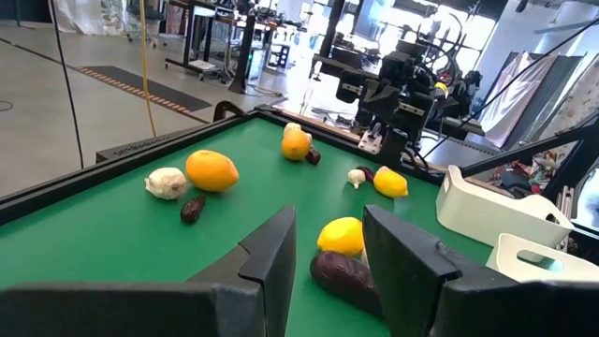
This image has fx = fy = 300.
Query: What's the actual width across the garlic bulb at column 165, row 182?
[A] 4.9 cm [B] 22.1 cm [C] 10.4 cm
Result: A
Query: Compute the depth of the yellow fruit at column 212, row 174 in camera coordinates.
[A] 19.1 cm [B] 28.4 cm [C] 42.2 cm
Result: C
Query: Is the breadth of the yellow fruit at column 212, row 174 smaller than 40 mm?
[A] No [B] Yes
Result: A
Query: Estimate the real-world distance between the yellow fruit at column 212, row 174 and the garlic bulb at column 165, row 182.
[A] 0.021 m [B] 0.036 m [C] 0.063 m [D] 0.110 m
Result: C
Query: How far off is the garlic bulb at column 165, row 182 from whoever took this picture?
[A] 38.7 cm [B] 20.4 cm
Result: A
